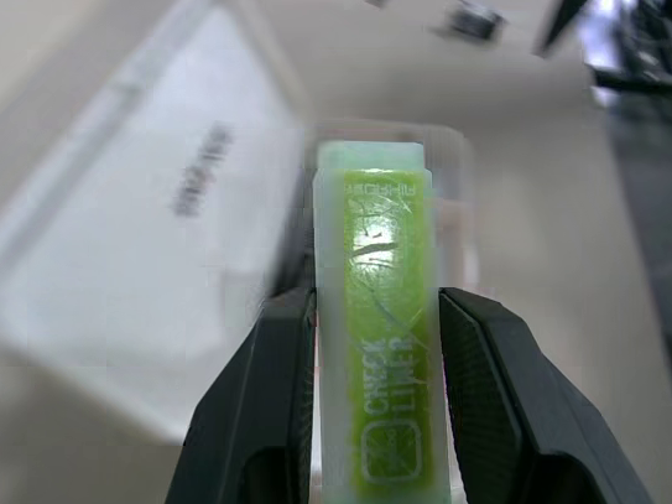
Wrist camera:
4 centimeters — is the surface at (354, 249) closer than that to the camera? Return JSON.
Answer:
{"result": false}
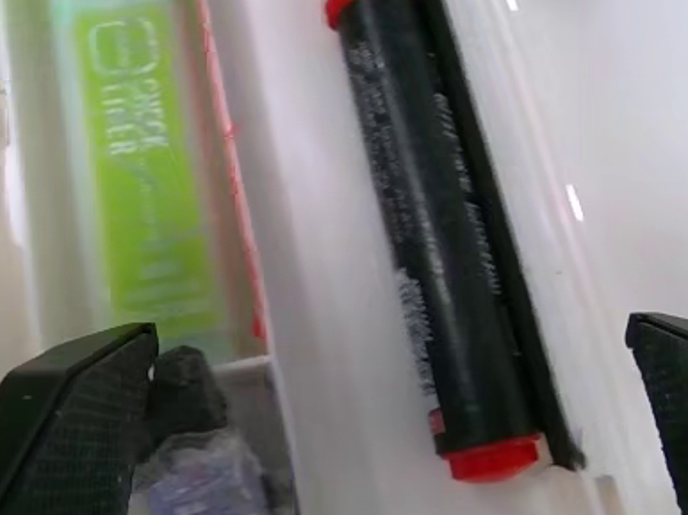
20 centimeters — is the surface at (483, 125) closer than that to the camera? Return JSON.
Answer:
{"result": true}
